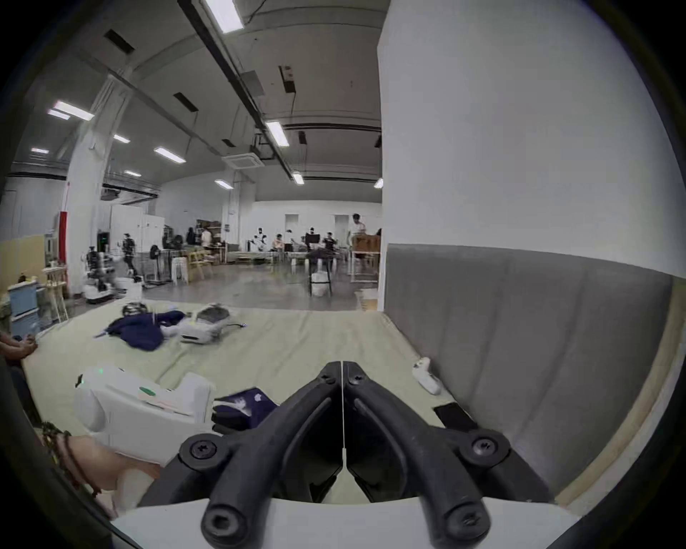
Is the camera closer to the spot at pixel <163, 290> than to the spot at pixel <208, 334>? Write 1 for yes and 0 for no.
0

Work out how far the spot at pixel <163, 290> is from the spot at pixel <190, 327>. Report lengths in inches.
148.8

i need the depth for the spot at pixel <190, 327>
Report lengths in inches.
23.6

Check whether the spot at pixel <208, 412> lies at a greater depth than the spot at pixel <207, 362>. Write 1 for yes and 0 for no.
0

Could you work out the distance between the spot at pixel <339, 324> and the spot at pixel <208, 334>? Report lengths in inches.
22.5

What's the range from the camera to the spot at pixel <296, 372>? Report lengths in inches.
21.1

